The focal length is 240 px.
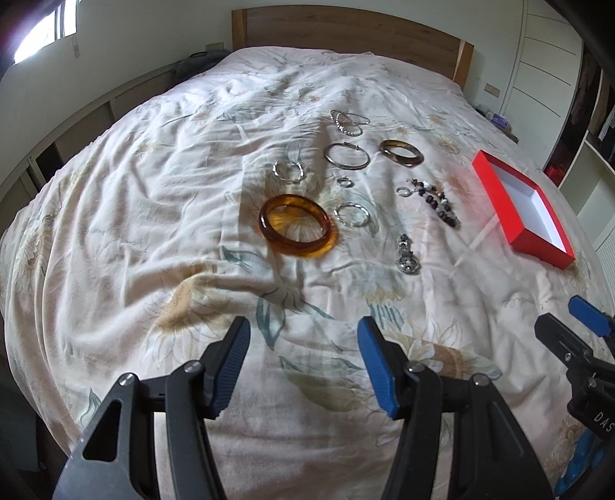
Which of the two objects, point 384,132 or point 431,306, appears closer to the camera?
point 431,306

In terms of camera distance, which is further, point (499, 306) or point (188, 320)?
point (499, 306)

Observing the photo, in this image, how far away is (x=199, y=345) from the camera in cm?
13.2

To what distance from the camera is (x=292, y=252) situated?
215 millimetres

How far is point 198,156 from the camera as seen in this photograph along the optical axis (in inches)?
11.58

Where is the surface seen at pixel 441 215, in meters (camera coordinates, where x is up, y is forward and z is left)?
(0.056, 0.265, -0.176)

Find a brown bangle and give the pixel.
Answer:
(402,152)

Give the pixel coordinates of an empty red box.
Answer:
[515,215]

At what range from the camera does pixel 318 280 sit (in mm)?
204

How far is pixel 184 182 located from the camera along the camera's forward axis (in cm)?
26.6

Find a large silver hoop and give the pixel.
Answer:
(347,155)

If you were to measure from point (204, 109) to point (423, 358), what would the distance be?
640mm

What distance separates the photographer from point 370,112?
0.47 meters

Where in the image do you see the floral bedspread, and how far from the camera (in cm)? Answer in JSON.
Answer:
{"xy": [154, 215], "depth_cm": 23.2}

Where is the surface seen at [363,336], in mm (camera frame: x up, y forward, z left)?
(-37, 108, -28)

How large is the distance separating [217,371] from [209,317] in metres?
0.08

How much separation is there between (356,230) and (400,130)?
0.31m

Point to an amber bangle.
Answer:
(295, 229)

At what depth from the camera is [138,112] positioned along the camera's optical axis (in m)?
0.55

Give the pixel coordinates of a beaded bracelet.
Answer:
(438, 201)

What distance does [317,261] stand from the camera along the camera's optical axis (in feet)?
0.70

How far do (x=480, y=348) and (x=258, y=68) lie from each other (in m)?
1.31

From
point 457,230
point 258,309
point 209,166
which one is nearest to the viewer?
point 258,309
